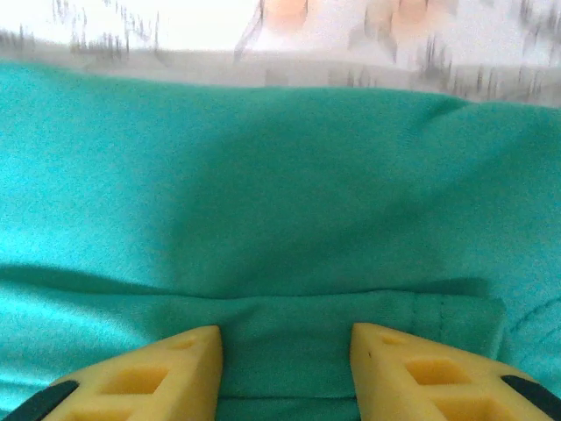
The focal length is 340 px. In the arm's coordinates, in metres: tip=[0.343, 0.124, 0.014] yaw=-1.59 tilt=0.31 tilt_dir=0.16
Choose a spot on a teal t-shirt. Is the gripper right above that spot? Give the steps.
Teal t-shirt: at (277, 215)
Going straight down, the gripper lands at: (287, 340)
Offset right in the image ≈ -0.002 m
Offset up in the image ≈ 0.035 m
Image right, in the arm's axes = (cos(yaw), sin(yaw)) = (cos(-1.59), sin(-1.59)) = (-0.019, -1.000)
Image up, in the arm's axes = (-sin(yaw), cos(yaw)) = (1.000, -0.019)
Move = offset right × image right + offset up × image up = -0.002 × (-0.019, -1.000) + 0.035 × (1.000, -0.019) = (0.035, 0.001) m
Target = tip + move = (0.343, 0.124) + (0.035, 0.001) = (0.378, 0.125) m
Distance to move = √(0.035² + 0.001²) = 0.035 m
Lined up (within 0.02 m)? 0.035 ≥ 0.02, so no
